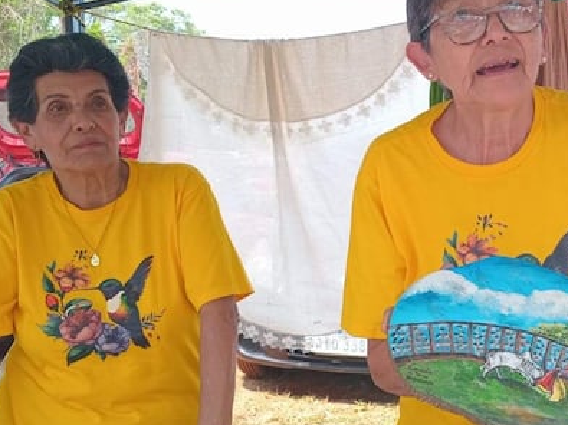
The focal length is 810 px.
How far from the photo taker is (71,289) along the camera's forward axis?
1.91 meters

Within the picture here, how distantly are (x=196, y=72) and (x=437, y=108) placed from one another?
252 centimetres

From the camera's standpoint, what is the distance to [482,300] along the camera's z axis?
1.06 meters

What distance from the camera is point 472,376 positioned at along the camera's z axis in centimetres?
111

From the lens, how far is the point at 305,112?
378 centimetres

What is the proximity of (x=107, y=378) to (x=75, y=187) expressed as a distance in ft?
1.54

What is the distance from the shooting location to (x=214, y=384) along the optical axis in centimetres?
187

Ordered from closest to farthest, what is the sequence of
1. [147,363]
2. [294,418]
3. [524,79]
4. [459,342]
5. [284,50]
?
[459,342] < [524,79] < [147,363] < [284,50] < [294,418]

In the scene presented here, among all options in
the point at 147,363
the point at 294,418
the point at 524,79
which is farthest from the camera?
the point at 294,418

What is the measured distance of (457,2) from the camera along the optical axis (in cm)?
132

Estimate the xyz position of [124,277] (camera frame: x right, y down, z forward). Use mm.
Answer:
(-361, 149, 1923)

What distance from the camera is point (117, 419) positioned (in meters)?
1.86

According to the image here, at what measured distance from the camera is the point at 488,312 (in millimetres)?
1056

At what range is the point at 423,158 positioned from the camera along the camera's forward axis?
1418mm

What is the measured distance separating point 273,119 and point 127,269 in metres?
2.02

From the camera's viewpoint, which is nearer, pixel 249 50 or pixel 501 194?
pixel 501 194

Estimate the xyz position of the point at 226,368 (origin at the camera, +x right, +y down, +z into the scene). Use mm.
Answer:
(-129, 358, 1905)

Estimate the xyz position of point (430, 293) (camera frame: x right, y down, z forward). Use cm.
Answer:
(20, 11, 109)

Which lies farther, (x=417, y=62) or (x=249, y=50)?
(x=249, y=50)

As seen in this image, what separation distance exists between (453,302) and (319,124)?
275 cm

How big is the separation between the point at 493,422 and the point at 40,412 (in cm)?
114

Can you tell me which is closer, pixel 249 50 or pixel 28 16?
pixel 249 50

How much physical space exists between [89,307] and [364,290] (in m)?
0.73
